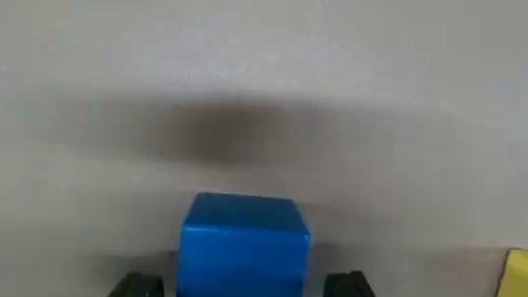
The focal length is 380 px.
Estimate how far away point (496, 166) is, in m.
0.193
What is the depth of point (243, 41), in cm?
17.5
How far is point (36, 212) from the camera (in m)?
0.180
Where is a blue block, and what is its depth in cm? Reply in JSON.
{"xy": [244, 243], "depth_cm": 14.1}
